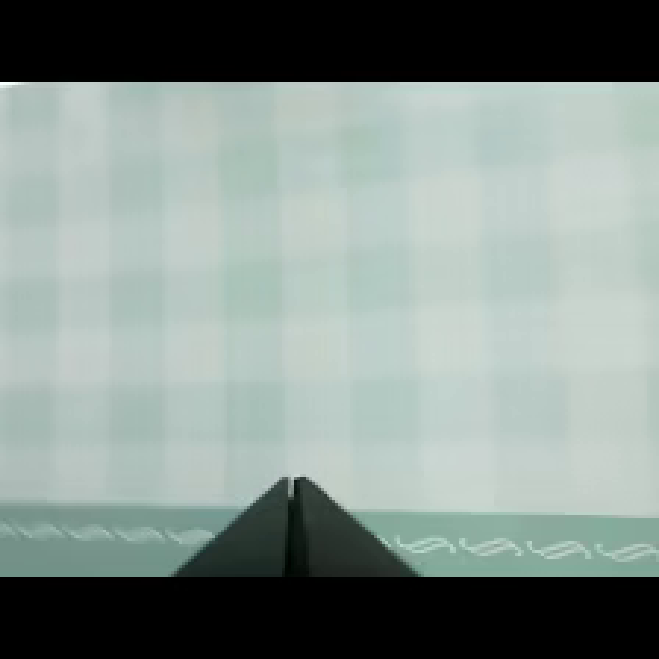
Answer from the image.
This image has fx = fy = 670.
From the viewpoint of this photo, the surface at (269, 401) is 42.2 cm away.
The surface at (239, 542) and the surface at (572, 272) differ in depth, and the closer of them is the surface at (239, 542).
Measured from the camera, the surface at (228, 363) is 43.1 cm away.
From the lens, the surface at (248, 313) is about 43.0 cm away.
